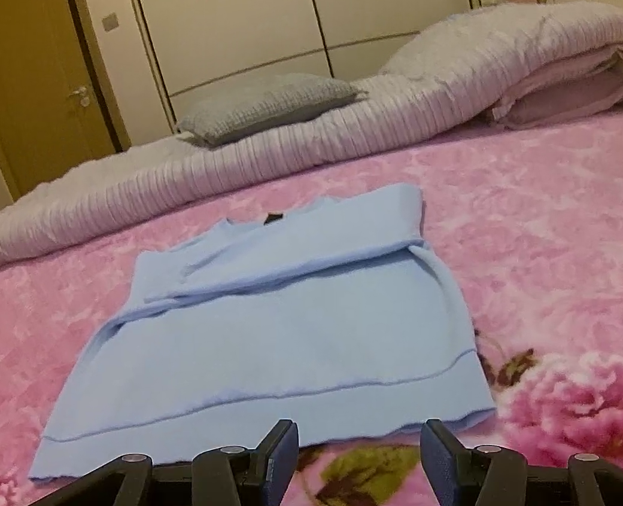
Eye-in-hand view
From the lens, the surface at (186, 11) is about 72.1 inches away.
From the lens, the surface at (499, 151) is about 31.6 inches away.
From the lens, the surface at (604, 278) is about 14.9 inches away.
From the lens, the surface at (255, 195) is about 35.6 inches away.
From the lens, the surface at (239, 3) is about 72.6 inches away.
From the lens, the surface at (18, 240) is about 39.3 inches away.
